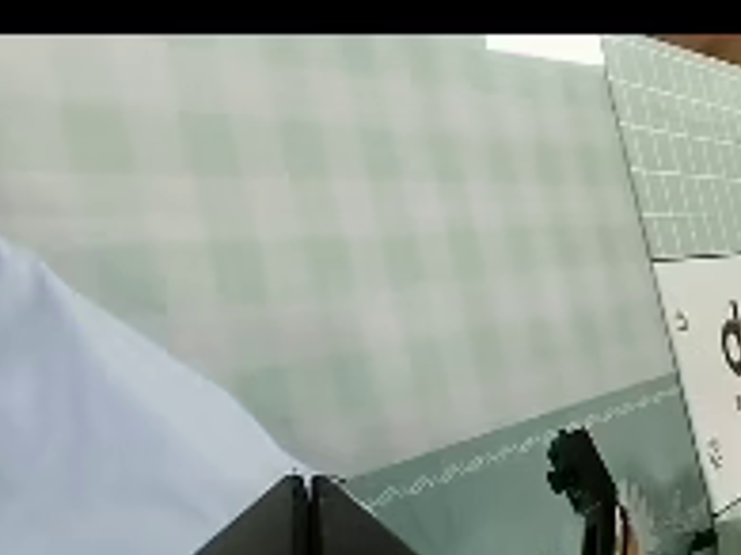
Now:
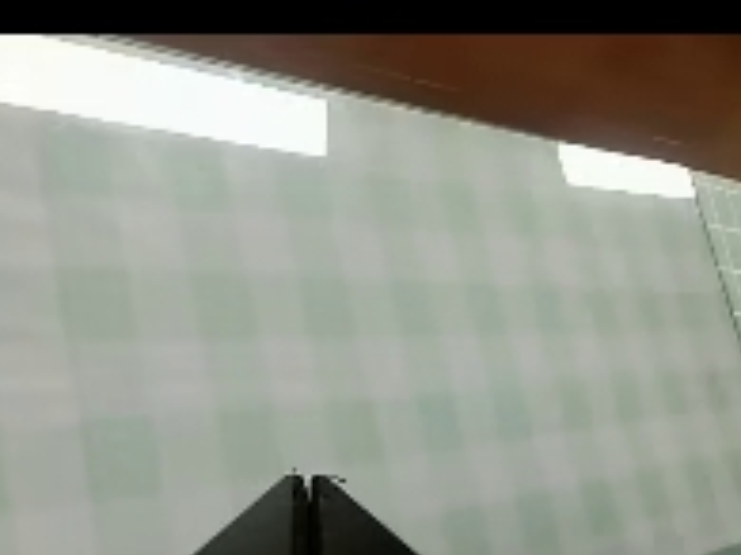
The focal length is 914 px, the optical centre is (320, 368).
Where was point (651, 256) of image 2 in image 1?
[552, 108]
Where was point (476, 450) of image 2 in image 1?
[370, 296]
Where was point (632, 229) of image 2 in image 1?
[534, 80]
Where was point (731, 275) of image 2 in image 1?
[630, 131]
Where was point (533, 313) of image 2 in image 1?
[431, 161]
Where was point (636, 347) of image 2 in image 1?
[533, 199]
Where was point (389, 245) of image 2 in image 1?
[283, 84]
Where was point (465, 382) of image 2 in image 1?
[360, 228]
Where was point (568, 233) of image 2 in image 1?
[469, 81]
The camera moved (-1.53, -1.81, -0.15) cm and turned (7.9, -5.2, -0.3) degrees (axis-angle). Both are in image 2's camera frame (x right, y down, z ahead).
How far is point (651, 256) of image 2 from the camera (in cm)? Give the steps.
Same point in image 1: (552, 108)
Lens distortion: small
Without the rotation = (552, 108) rotated by (-7.9, 5.2, 0.3) degrees = (636, 236)
Disparity in y = 236 - 256 = -20 px
Pixels from centre = 236 - 368 = -132 px
Depth = (focal length × move down - pixels from centre × move ahead) / disparity = (914 × (-1.81) - (-132) × (-0.15)) / (-20) = (-1654.34 - 19.8) / (-20) = -1674.14 / (-20) = 83.7 cm
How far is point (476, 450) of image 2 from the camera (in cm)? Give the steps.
Same point in image 1: (370, 296)
Lens distortion: small
Without the rotation = (370, 296) rotated by (-7.9, 5.2, 0.3) degrees = (454, 423)
Disparity in y = 423 - 450 = -27 px
Pixels from centre = 423 - 368 = 55 px
Depth = (focal length × move down - pixels from centre × move ahead) / disparity = (914 × (-1.81) - 55 × (-0.15)) / (-27) = (-1654.34 - (-8.25)) / (-27) = -1646.09 / (-27) = 61.0 cm
